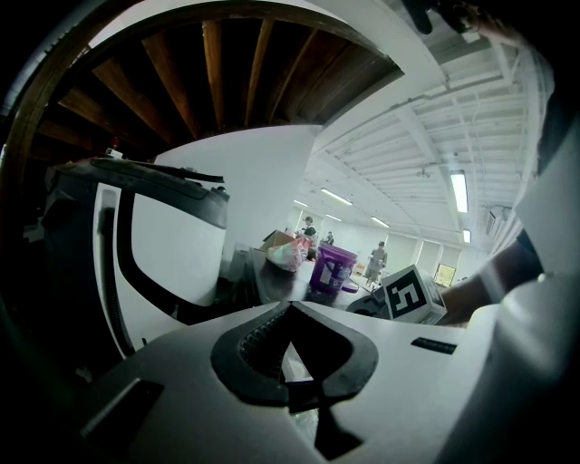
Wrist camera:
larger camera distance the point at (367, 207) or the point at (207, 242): point at (367, 207)
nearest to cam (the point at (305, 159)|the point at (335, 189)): point at (305, 159)
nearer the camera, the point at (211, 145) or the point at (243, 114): point at (243, 114)
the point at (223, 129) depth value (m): 1.23
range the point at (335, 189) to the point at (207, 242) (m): 4.24
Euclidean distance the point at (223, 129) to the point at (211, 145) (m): 0.22
